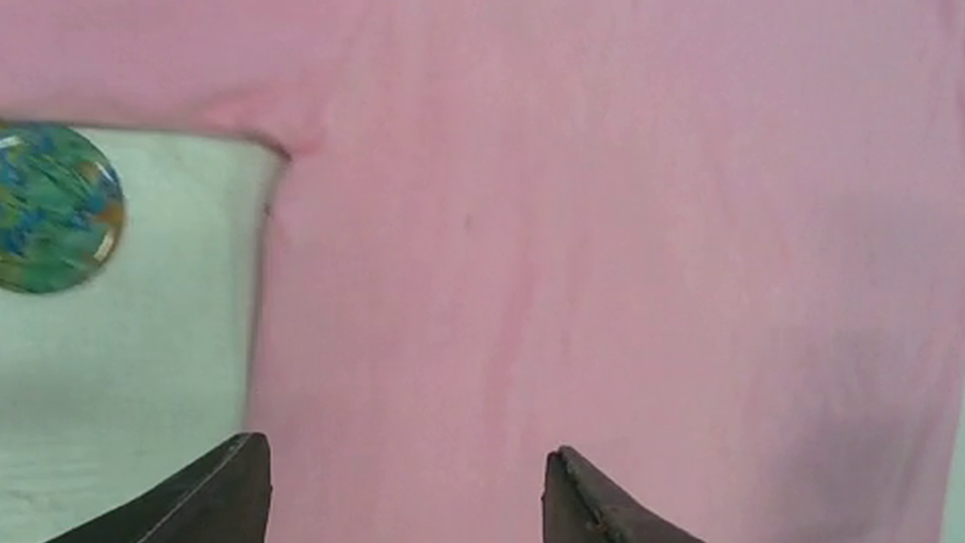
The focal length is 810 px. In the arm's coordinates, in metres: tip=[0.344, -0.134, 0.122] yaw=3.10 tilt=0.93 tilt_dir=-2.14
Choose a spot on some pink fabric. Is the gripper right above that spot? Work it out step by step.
Pink fabric: pixel (677, 154)
Where the gripper would land: (214, 386)
Error right in the picture ≈ 0.193 m
Error up in the picture ≈ 0.082 m
Picture right, in the arm's axes = (cos(yaw), sin(yaw)) = (cos(3.10), sin(3.10)) = (-0.999, 0.042)
Picture up, in the arm's axes = (-sin(yaw), cos(yaw)) = (-0.042, -0.999)
Move = error right · picture right + error up · picture up = 0.193 · (-0.999, 0.042) + 0.082 · (-0.042, -0.999) = (-0.196, -0.074) m
Target = tip + move = (0.344, -0.134) + (-0.196, -0.074) = (0.148, -0.208) m
Distance to move = √((-0.196)² + (-0.074)²) = 0.210 m
Lined up (within 0.02 m)? 0.210 ≥ 0.02, so no
